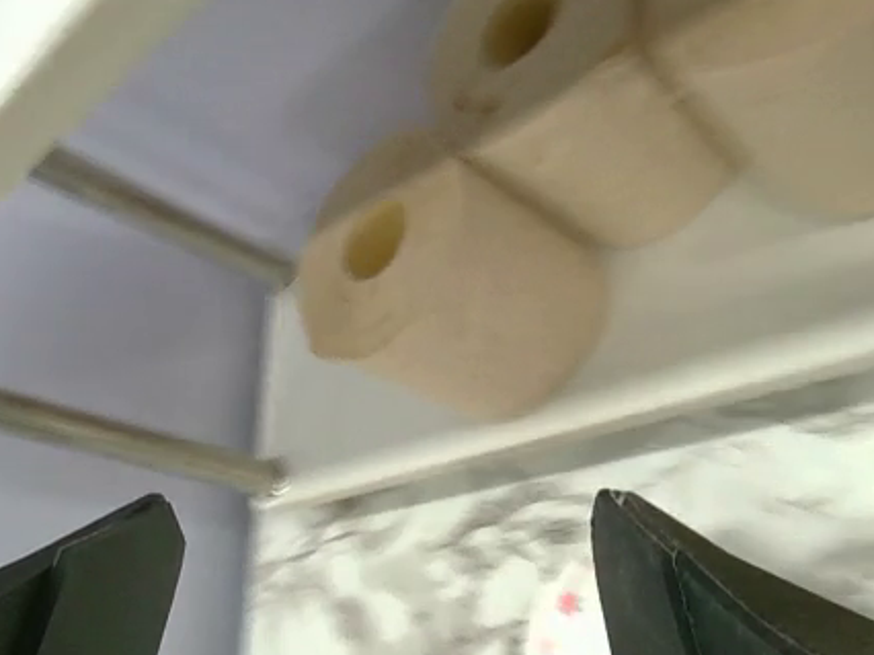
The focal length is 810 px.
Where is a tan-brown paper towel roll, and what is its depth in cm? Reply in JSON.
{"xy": [435, 284], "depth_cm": 33.8}
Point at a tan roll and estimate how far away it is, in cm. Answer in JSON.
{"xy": [836, 37], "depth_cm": 23.3}
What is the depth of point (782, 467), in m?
0.377
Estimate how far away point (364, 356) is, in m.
0.352
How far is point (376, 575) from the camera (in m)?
0.552
